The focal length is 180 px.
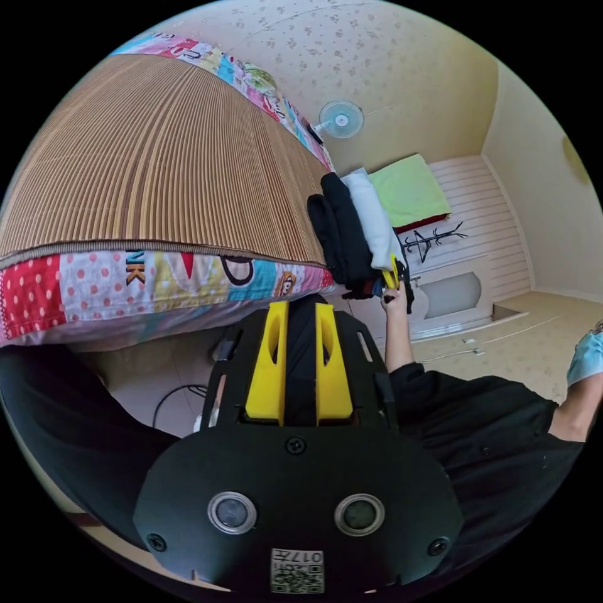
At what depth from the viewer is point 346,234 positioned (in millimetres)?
501

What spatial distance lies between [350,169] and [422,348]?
7.094 ft

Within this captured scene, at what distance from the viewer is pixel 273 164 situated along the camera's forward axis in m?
0.421

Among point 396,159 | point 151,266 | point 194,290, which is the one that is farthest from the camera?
point 396,159

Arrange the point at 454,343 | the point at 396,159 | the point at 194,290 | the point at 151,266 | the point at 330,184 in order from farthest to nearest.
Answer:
the point at 396,159, the point at 454,343, the point at 330,184, the point at 194,290, the point at 151,266

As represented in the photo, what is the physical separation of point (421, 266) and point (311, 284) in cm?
203.7

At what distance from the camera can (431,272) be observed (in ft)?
5.835

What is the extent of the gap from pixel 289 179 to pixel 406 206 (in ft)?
6.175

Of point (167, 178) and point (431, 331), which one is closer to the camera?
point (167, 178)

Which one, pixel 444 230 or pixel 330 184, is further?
pixel 444 230

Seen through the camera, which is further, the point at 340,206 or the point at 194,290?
the point at 340,206

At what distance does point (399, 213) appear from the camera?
5.681ft

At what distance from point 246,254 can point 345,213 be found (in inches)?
14.98

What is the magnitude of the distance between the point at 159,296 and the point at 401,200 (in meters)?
2.362

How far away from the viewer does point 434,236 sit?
1.690 meters

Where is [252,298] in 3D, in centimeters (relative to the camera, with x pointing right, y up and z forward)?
(-8.7, 1.6, 29.1)

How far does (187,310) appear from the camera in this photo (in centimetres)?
19.9

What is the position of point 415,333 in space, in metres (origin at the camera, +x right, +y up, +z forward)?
(1.446, -0.331, 2.035)

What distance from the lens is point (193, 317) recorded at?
0.739ft

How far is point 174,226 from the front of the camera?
0.160 meters

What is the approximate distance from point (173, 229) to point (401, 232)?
92.60 inches

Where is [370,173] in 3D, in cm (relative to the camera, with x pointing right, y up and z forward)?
(86.8, 176.8, 185.0)

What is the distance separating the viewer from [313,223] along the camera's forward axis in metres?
0.526
